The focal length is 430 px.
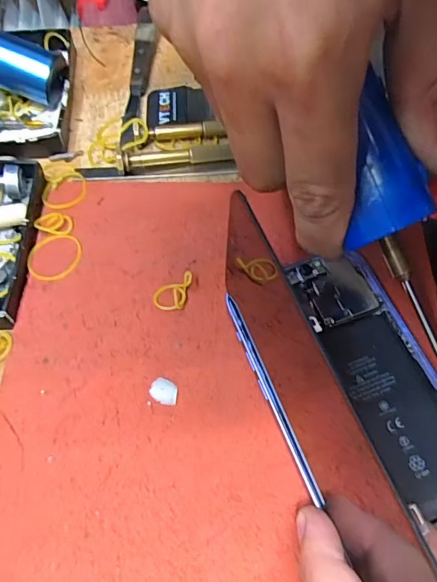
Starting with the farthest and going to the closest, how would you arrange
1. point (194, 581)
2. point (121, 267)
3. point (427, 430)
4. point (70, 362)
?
1. point (121, 267)
2. point (70, 362)
3. point (427, 430)
4. point (194, 581)

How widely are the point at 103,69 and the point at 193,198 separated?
0.14 meters

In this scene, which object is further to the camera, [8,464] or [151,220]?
[151,220]

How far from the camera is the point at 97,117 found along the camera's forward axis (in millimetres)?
291

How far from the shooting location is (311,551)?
0.14m

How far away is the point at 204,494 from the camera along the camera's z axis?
0.17m

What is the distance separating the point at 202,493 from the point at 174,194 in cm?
15.9

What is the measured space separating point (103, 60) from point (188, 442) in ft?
0.90

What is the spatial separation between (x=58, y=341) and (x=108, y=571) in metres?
0.10

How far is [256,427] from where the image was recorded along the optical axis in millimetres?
183

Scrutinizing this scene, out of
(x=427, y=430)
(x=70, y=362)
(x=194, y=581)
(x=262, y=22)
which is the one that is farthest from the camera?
(x=70, y=362)

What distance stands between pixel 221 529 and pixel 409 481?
0.249 ft

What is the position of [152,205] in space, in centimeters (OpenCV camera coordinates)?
(-3.7, -4.7, 24.6)

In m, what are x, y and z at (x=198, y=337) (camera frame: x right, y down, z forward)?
(-0.010, 0.022, 0.204)

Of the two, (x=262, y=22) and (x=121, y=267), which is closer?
(x=262, y=22)

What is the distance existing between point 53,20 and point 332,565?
0.54m

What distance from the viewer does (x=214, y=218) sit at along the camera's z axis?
238 millimetres

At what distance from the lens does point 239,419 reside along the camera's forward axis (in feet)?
0.60

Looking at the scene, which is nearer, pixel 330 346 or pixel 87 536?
pixel 87 536

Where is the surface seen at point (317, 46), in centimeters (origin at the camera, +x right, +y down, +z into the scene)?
(2.4, -5.9, 10.9)

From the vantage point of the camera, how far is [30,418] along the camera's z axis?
0.18 meters

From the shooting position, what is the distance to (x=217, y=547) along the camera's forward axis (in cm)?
15.8

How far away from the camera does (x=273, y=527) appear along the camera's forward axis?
0.16 m
